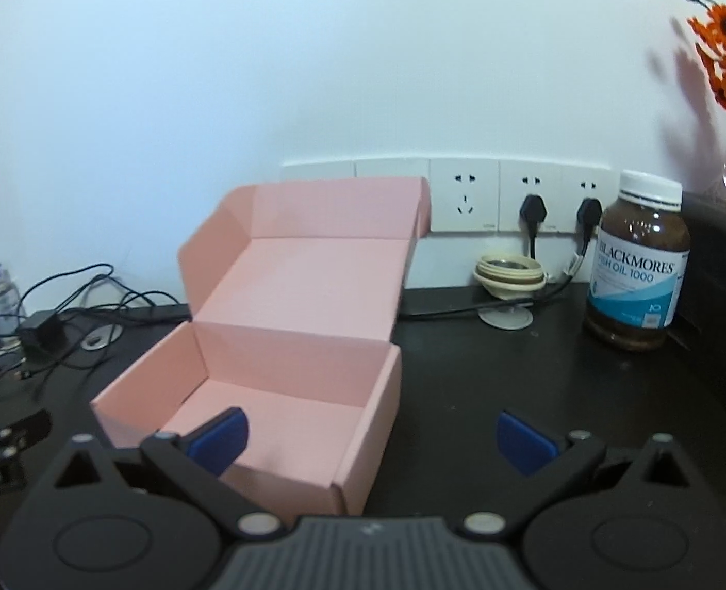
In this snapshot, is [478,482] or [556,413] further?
[556,413]

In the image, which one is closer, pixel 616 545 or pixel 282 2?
pixel 616 545

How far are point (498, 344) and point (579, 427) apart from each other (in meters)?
0.121

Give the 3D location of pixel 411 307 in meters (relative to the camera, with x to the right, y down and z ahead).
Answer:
(0.053, 0.013, 0.412)

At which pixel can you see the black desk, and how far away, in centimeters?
[496,372], 29.7 centimeters

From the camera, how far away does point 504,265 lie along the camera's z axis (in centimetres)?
43.0

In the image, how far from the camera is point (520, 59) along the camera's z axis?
0.364 meters

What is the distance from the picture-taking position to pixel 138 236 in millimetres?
454

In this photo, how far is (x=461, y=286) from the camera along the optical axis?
1.484ft

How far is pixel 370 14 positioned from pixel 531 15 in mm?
196

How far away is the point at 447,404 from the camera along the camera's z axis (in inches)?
10.51

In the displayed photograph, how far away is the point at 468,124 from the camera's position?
0.400 metres

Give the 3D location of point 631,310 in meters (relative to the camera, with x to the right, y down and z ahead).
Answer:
(0.242, 0.010, 0.283)

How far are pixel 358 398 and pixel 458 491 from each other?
0.326ft

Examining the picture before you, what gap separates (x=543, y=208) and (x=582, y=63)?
0.209m

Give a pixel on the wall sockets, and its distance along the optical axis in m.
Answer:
(496, 197), 0.425 m

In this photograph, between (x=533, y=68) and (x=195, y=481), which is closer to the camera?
(x=195, y=481)

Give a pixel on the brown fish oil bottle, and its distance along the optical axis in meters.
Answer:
(638, 264), 0.267 meters

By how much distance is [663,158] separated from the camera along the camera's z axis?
0.392 meters

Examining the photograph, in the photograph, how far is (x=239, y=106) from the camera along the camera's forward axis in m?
0.395
